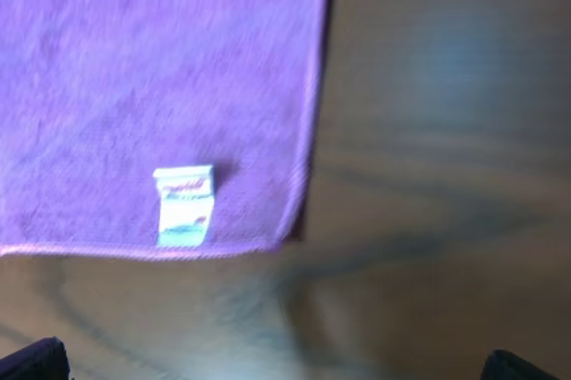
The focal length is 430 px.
What's the spatial distance between the small white label located at column 185, row 184 and the purple cloth located at column 44, row 91, in centimeters? Answer in JSON.
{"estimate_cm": 10}
Compare the depth of the small white label located at column 185, row 184 and the purple cloth located at column 44, row 91. Which is farther? Answer in JSON.
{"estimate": "purple cloth"}
